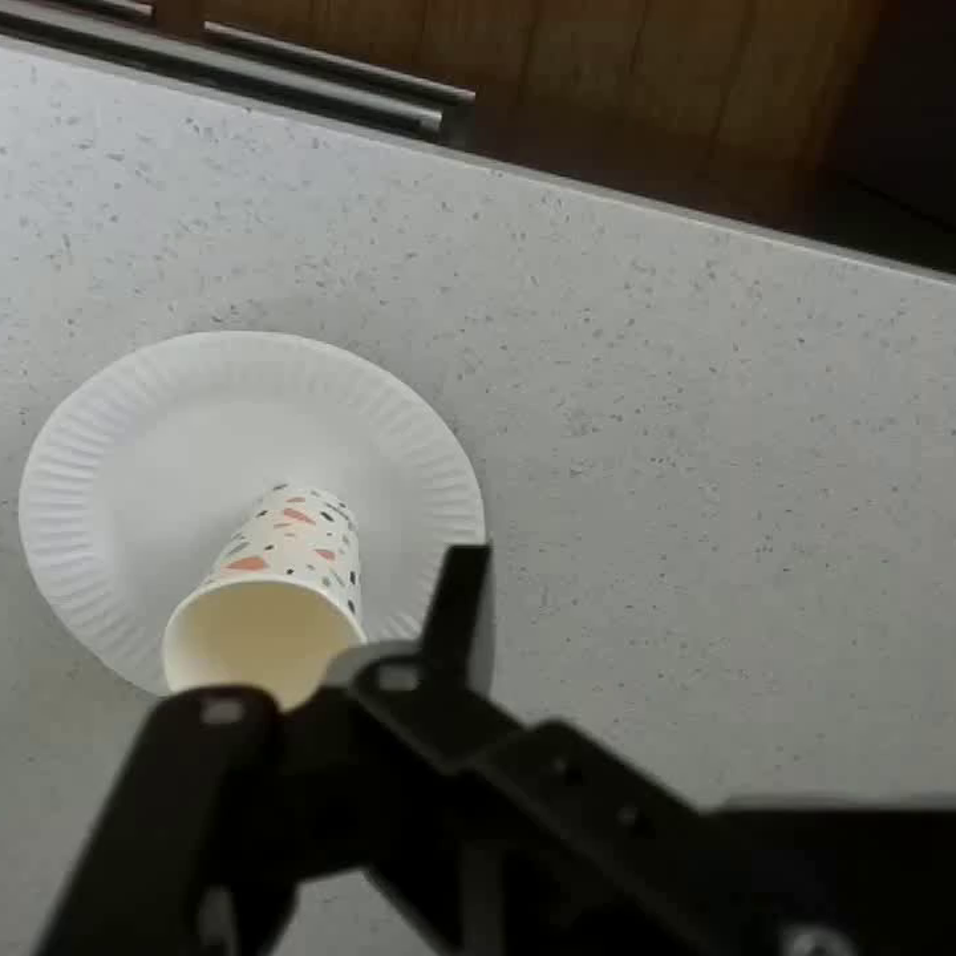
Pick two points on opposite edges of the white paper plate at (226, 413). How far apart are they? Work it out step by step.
Actual span ~ 22.4 cm
Opposite edges: (25, 547), (462, 450)
Span in pixels = sqrt((462 - 25)**2 + (547 - 450)**2) = 448 px
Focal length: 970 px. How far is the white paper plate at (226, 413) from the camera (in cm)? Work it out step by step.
Distance = focal length * actual span / span in pixels = 970 * 22.4 / 448 = 48.5 cm
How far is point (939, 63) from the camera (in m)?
1.18
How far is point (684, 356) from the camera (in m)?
0.49
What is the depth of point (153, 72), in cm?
43.8
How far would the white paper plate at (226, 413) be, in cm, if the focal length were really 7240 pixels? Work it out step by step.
Distance = focal length * actual span / span in pixels = 7240 * 22.4 / 448 = 362.0 cm
